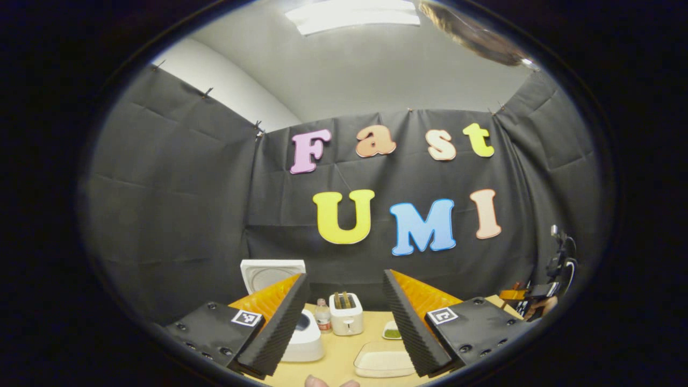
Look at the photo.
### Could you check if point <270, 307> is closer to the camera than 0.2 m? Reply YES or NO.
YES

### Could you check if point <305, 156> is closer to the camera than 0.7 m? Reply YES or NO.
NO

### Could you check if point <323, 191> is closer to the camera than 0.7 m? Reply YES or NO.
NO

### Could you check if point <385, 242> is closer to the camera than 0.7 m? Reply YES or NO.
NO

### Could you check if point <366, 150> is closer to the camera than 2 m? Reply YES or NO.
YES

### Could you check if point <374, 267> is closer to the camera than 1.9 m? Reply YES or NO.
YES

